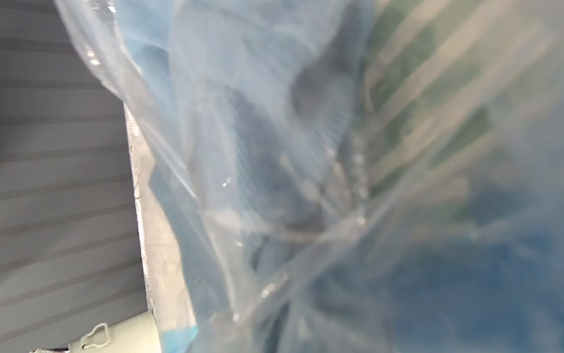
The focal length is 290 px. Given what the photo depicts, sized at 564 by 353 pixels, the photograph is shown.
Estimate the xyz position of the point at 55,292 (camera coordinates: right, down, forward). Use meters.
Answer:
(-0.398, 0.190, 0.578)

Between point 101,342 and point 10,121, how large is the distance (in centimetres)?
35.8

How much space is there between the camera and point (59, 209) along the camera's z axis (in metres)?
0.562

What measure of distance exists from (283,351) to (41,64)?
2.078 feet

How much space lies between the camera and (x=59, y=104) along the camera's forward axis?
21.25 inches

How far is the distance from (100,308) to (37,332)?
9.0 cm

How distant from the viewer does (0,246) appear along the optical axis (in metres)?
0.531

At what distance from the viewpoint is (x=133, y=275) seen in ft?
2.102

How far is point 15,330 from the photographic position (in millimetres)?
558

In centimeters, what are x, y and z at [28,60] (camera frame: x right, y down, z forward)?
(-41.1, -18.0, 51.1)

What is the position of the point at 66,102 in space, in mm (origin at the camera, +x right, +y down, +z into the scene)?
(-375, -123, 545)

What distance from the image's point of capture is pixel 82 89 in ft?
1.814

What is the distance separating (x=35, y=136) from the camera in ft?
1.741

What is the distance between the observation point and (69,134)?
1.818ft

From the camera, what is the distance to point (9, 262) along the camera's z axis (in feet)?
1.774
